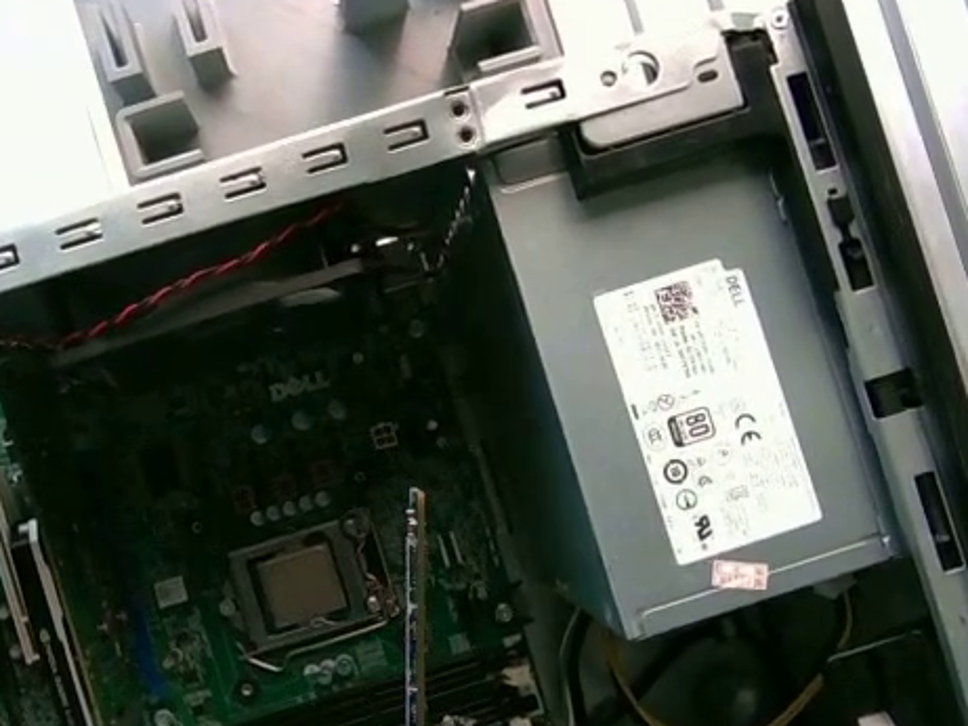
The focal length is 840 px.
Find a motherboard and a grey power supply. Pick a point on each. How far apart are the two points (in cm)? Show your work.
Motherboard: pixel (160, 523), depth: about 36.8 cm
Grey power supply: pixel (687, 479), depth: about 22.8 cm
Offset in the image plane: about 18.0 cm
Depth offset = 36.8 - 22.8 = 14.0 cm
Distance = sqrt(offset in the image plane^2 + depth offset^2) = sqrt(18.0^2 + 14.0^2) = 22.8 cm
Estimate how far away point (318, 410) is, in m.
0.369
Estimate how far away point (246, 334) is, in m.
0.285
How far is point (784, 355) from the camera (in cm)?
22.9
